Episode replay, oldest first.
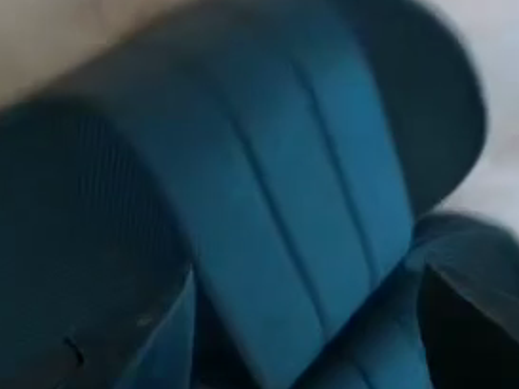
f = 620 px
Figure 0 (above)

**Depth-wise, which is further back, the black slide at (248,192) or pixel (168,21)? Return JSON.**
{"answer": "pixel (168,21)"}

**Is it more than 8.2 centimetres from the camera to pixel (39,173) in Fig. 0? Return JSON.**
{"answer": true}

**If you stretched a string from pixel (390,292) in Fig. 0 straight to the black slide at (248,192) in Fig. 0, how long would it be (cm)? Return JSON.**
{"answer_cm": 7.5}

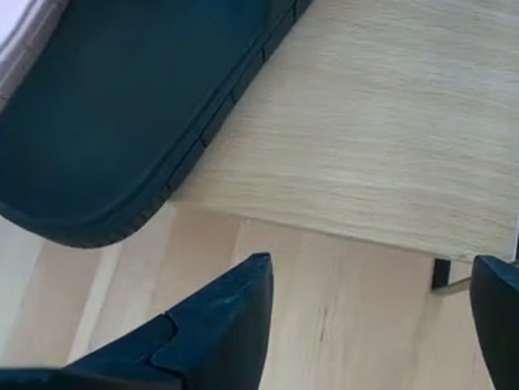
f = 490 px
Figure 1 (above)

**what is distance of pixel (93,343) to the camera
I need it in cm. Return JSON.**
{"answer_cm": 35.7}

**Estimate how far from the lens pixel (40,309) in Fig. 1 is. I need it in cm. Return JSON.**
{"answer_cm": 36.9}

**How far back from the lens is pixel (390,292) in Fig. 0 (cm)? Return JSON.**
{"answer_cm": 19.2}

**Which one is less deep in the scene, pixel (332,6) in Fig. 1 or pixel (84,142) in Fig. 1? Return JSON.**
{"answer": "pixel (84,142) in Fig. 1"}

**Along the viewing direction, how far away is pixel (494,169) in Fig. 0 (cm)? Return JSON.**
{"answer_cm": 25.0}

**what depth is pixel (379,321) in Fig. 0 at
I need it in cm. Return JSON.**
{"answer_cm": 18.5}

